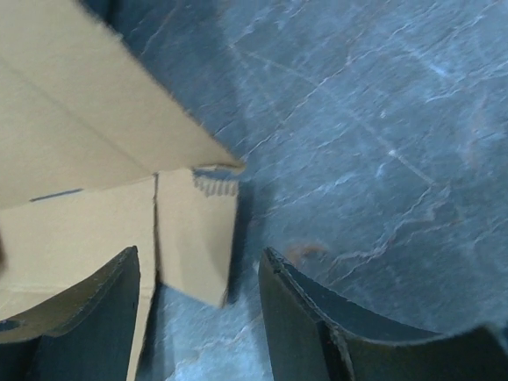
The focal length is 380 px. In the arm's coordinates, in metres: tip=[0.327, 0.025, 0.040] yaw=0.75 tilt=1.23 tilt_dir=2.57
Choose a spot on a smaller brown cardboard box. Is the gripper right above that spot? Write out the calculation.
Smaller brown cardboard box: pixel (1, 110)
Going straight down, the gripper lands at: (232, 262)
Error right in the image ≈ -0.072 m
Error up in the image ≈ 0.064 m
Image right, in the arm's axes = (cos(yaw), sin(yaw)) = (cos(0.75), sin(0.75)) = (0.732, 0.682)
Image up, in the arm's axes = (-sin(yaw), cos(yaw)) = (-0.682, 0.732)
Move = error right × image right + error up × image up = -0.072 × (0.732, 0.682) + 0.064 × (-0.682, 0.732) = (-0.096, -0.002) m
Goal = tip + move = (0.327, 0.025) + (-0.096, -0.002) = (0.231, 0.023) m
Length of the move = √((-0.096)² + (-0.002)²) = 0.096 m
Lined up (within 0.02 m)? 0.096 ≥ 0.02, so no
